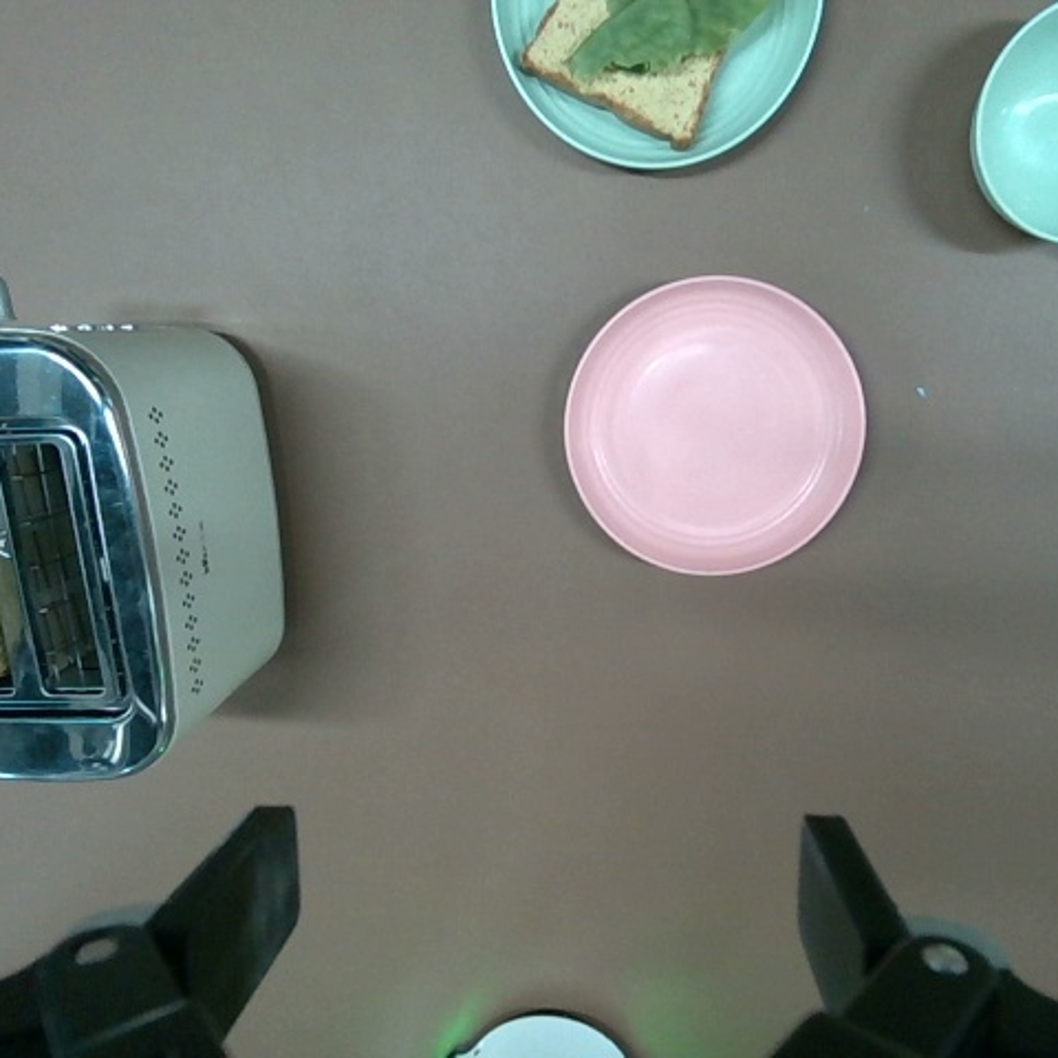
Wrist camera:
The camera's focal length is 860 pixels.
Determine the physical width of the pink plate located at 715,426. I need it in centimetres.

20.3

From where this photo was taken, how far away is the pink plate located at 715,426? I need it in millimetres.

587

